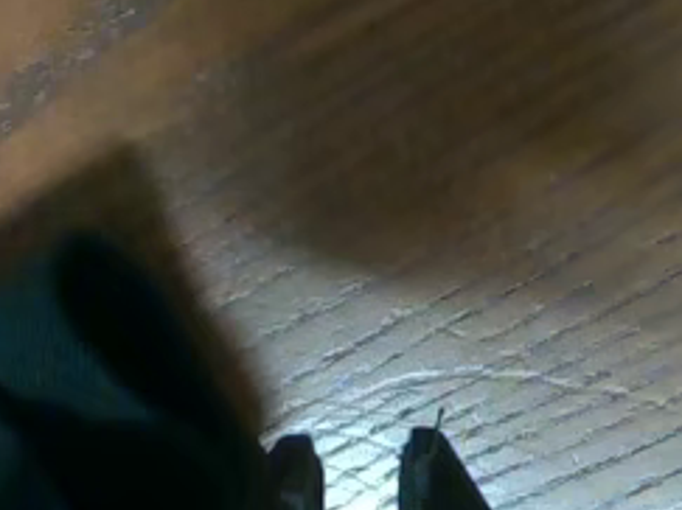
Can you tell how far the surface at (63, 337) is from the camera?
About 14.1 cm
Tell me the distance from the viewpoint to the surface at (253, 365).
About 13.7 cm
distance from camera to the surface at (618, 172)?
About 12.1 cm
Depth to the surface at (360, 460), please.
About 13.7 cm
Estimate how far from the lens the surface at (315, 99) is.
About 12.7 cm
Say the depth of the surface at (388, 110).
About 12.5 cm
